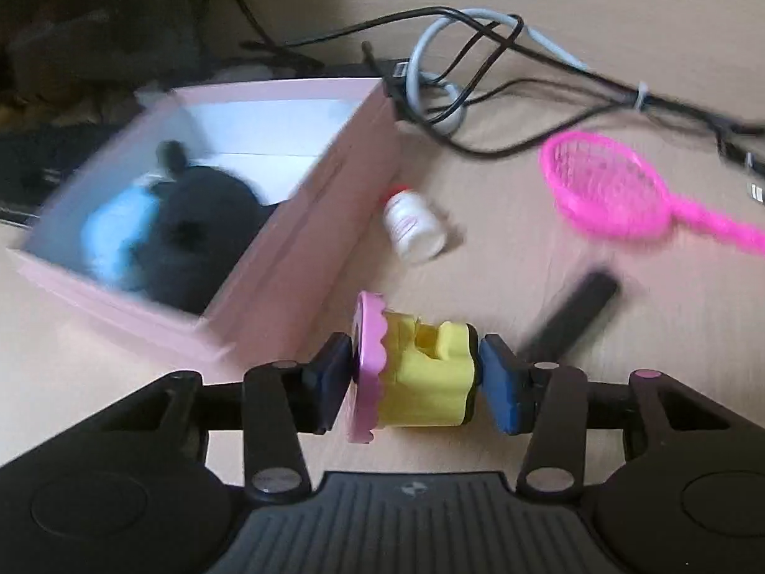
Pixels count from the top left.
Between the black bar at pixel (576, 313) and the image centre, which has the larger pixel x-coordinate, the object or the centre?

the object

To pan the camera from the black bar at pixel (576, 313) toward the small white bottle at pixel (414, 226), which way should it not turn, right or left?

right

